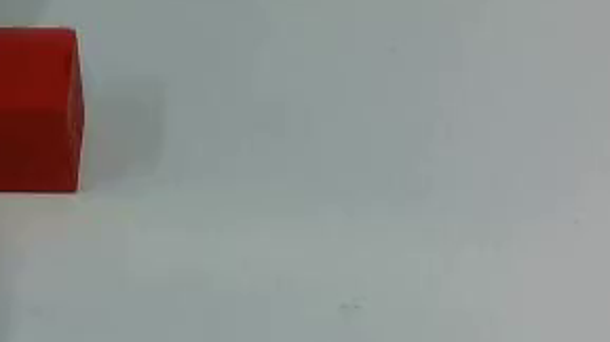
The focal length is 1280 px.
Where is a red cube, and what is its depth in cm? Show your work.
Pixel: (13, 106)
Endpoints: (13, 28), (13, 191)
Span in pixels = 191 - 28 = 163 px
Physical span ≈ 6.6 cm
Distance from the camera = focal length × physical span / span in pixels = 1280 × 6.6 / 163 = 51.8 cm
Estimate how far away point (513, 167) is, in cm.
52.8
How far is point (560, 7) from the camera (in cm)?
59.1
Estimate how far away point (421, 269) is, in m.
0.50
